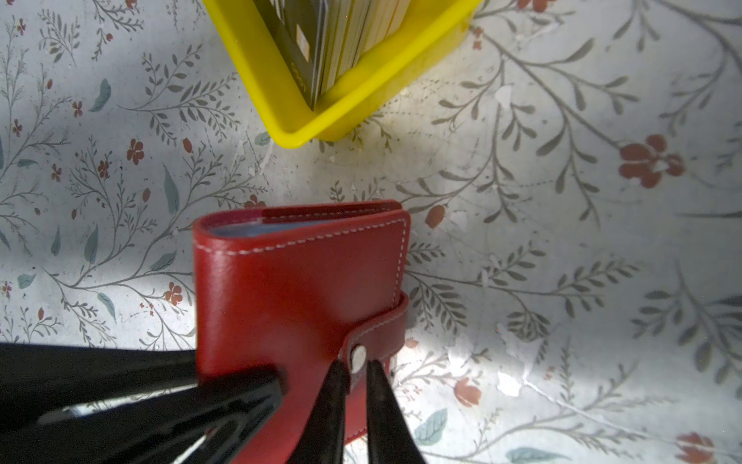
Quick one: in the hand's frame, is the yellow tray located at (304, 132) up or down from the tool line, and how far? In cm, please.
up 7.4
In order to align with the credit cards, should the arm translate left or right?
left
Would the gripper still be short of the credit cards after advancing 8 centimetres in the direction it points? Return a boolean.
false
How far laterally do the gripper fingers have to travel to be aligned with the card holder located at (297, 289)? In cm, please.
left 1.9
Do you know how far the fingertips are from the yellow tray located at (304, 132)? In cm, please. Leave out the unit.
8.6
